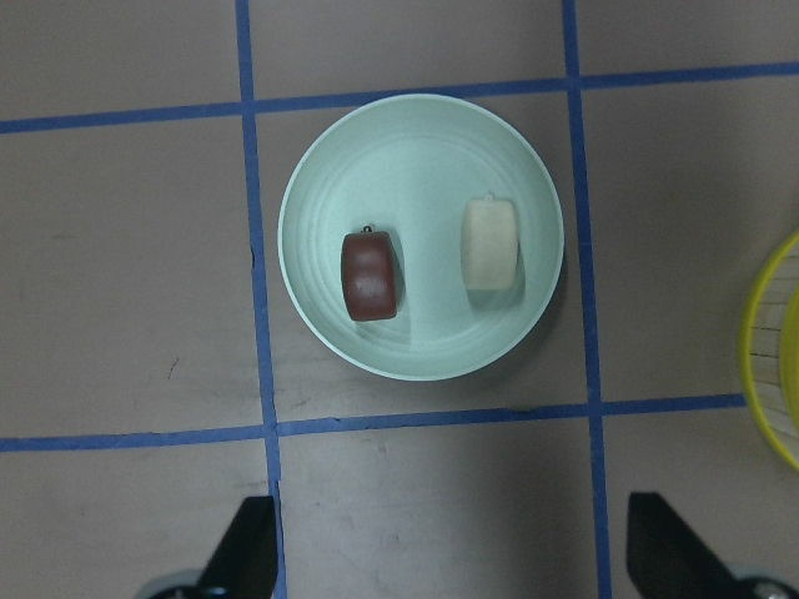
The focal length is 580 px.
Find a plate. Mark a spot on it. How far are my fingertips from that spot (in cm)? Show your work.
Where the fingertips would meet: pixel (447, 508), depth ≈ 16.0 cm
Plate: pixel (401, 165), depth ≈ 42.8 cm
Ahead = object depth - fingertip depth = 42.8 - 16.0 = 26.8 cm
Right of the fingertips ≈ -1.4 cm
Down from the fingertips ≈ -15.7 cm
Distance = √(ahead² + right² + down²) = √(26.8² + (-1.4)² + (-15.7)²) = 31.1 cm
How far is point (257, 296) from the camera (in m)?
0.43
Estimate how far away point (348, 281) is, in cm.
39.5
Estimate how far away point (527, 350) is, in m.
0.43
